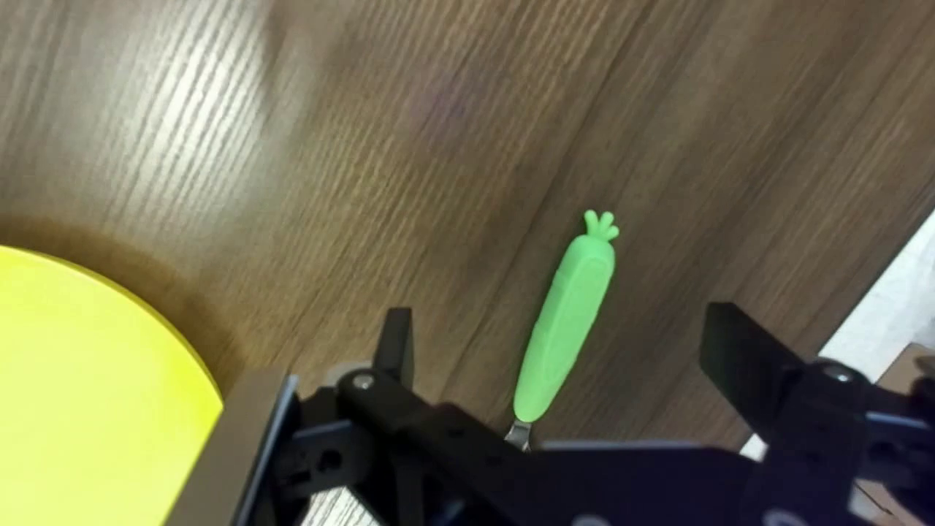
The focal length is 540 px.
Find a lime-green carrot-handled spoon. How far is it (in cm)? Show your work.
Location: (586, 269)
Edge pixels: (538, 319), (585, 339)
Apparent size = sqrt((585 - 538)^2 + (339 - 319)^2) = 51 px
Real size ≈ 2.1 cm
Distance from the camera = focal length * real size / apparent size = 540 * 2.1 / 51 = 22.2 cm
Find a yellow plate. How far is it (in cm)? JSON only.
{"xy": [108, 391], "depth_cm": 22.4}
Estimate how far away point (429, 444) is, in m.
0.088
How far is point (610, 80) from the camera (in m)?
0.199
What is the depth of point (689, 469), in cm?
8.5
